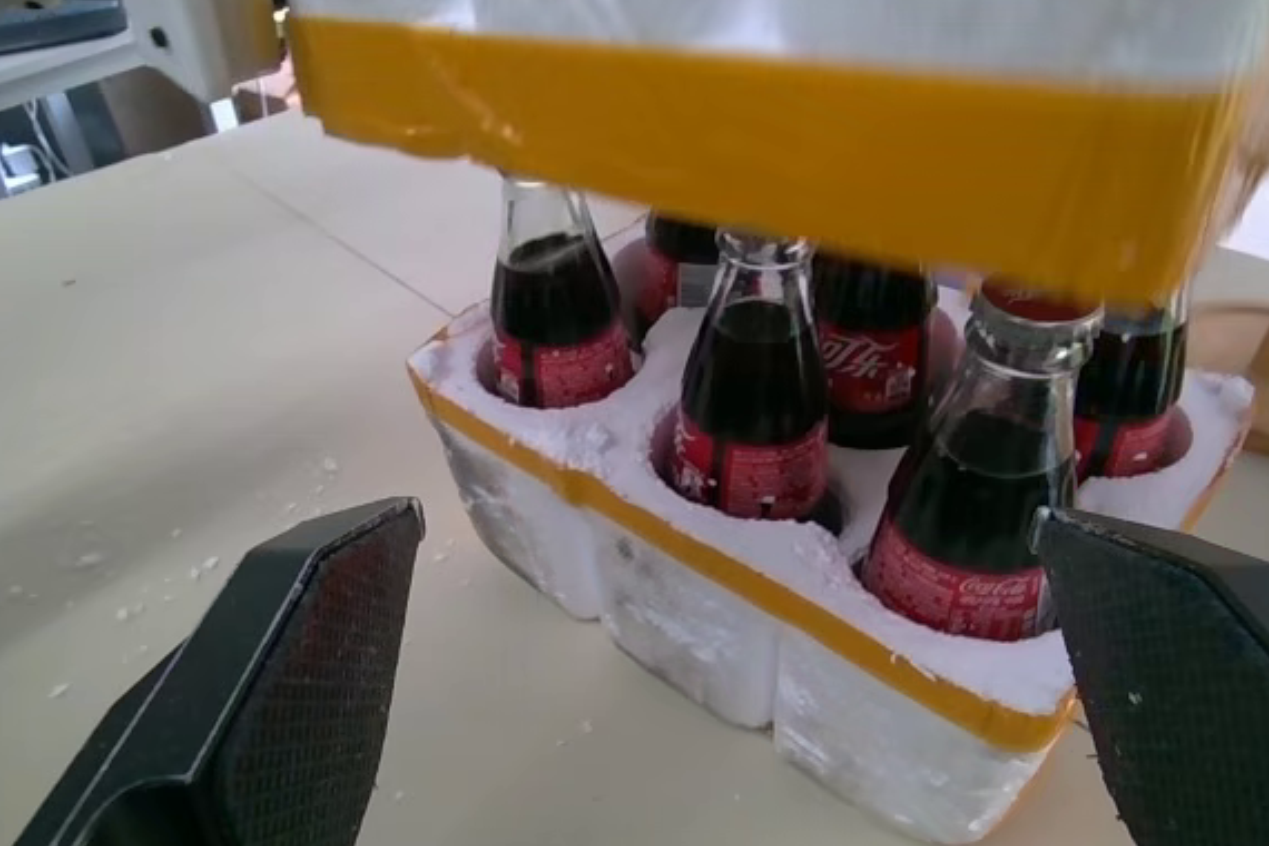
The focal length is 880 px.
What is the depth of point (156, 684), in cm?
6.3
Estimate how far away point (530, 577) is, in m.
0.367
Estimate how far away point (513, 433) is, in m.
0.302
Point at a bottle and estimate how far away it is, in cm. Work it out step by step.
Location: (953, 564)
Edges: (916, 441), (1073, 484)
Apparent span = √((1073 - 916)² + (484 - 441)²) = 163 px
Real span ≈ 4.0 cm
Depth = focal length × real span / apparent span = 880 × 4.0 / 163 = 21.6 cm
